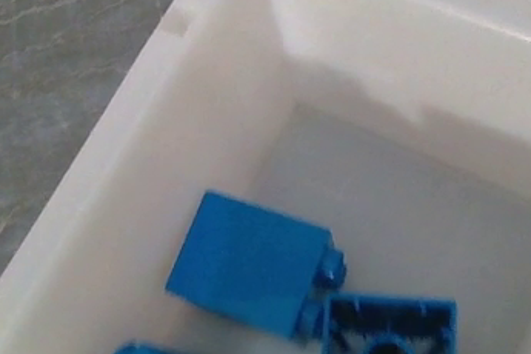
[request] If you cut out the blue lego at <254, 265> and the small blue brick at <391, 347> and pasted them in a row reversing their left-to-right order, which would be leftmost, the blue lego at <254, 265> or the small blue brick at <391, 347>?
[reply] The small blue brick.
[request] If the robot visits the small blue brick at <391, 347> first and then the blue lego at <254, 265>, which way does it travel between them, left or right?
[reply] Left.
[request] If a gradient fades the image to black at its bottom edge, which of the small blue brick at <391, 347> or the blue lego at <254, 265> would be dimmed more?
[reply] The small blue brick.
